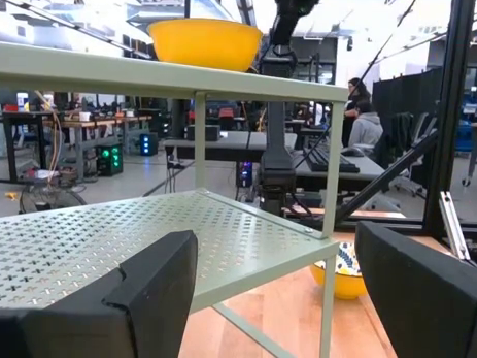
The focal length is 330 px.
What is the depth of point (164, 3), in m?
4.20
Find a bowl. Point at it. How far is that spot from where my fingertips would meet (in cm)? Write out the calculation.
Where the fingertips would meet: at (273, 234), depth ≈ 11.0 cm
Bowl: at (200, 42), depth ≈ 30.9 cm
Forward = object depth - fingertip depth = 30.9 - 11.0 = 19.9 cm
Right of the fingertips ≈ -5.0 cm
Down from the fingertips ≈ -14.2 cm
Total distance = √(forward² + right² + down²) = √(19.9² + (-5.0)² + (-14.2)²) = 25.0 cm
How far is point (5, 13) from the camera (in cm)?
398.2
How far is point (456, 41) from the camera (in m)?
0.64
